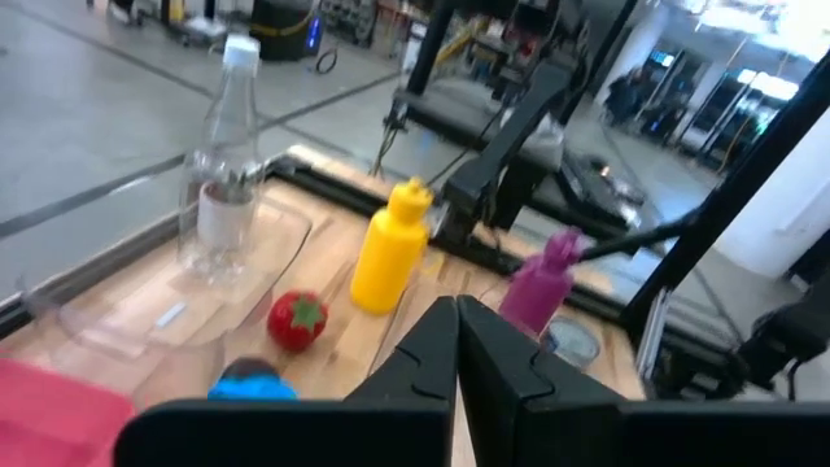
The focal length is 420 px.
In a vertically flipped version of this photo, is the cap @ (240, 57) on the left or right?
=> Left
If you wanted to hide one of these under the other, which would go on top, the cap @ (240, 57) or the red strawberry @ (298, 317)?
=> The red strawberry
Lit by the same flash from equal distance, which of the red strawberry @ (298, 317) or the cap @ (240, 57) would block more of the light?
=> The red strawberry
